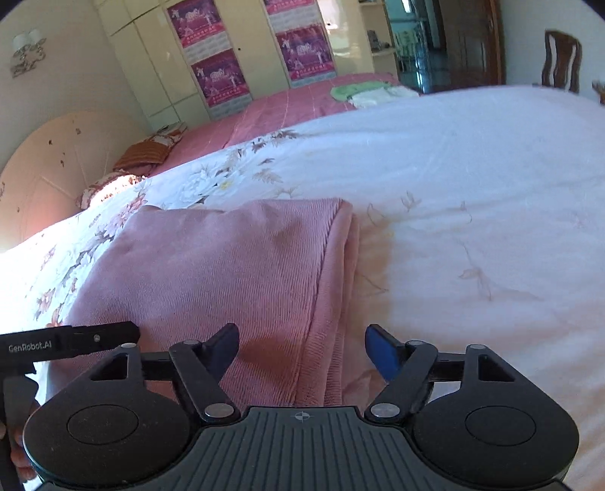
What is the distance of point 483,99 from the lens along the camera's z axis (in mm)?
323

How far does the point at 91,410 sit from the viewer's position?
45 millimetres

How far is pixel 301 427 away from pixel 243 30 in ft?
8.285

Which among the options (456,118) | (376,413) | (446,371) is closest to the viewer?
(376,413)

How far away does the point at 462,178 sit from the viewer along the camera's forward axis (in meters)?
0.225

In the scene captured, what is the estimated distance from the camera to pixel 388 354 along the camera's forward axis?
0.102 m

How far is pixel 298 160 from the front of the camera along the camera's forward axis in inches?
12.83

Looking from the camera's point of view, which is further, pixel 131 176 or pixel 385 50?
pixel 385 50

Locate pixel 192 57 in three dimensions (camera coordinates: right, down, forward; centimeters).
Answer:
(-92.0, -170.8, 176.6)

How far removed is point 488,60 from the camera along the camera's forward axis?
1.702 meters

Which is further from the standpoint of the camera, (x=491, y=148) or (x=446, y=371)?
(x=491, y=148)

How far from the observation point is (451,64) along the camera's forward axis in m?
2.285

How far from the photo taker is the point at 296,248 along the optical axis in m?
0.190

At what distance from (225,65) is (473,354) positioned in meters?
2.541

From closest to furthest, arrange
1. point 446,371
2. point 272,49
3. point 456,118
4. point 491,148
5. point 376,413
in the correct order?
point 376,413
point 446,371
point 491,148
point 456,118
point 272,49

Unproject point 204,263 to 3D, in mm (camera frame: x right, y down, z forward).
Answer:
(-71, 1, 198)

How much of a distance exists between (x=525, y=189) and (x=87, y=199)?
171.4 centimetres

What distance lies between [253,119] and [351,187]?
1295 mm

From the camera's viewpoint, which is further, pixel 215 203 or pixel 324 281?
pixel 215 203

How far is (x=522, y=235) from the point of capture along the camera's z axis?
16.7 cm

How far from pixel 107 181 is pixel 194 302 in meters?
1.525

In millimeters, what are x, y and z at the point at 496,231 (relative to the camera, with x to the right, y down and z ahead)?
(147, -23, 178)

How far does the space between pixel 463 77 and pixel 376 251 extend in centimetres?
328.4
